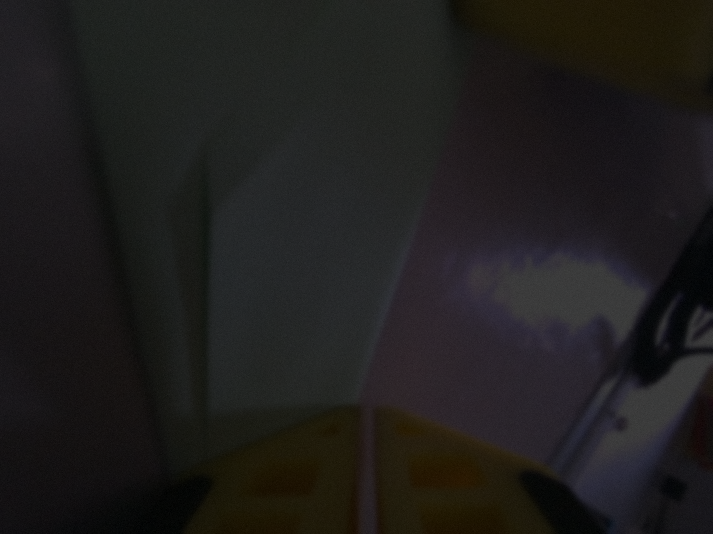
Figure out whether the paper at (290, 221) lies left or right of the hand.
left
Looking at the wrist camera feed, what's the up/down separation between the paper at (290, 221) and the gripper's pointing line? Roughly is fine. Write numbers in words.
up by five centimetres
